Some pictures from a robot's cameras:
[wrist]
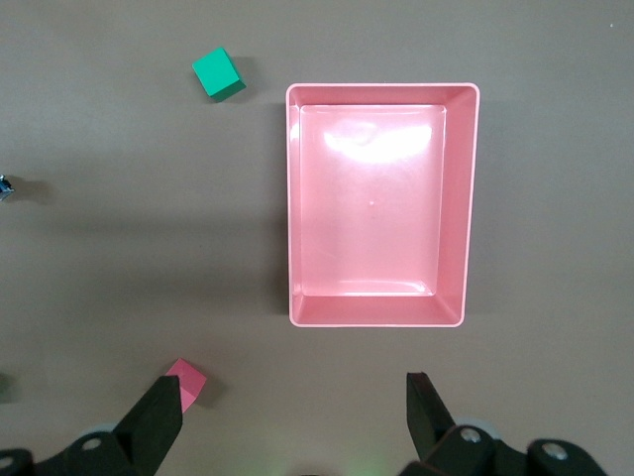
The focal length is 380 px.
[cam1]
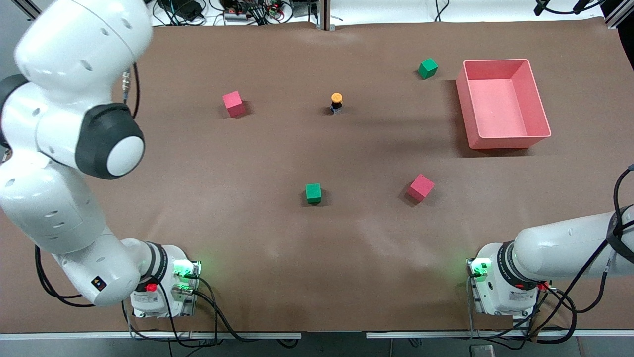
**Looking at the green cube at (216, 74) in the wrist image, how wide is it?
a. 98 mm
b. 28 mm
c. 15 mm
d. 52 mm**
d.

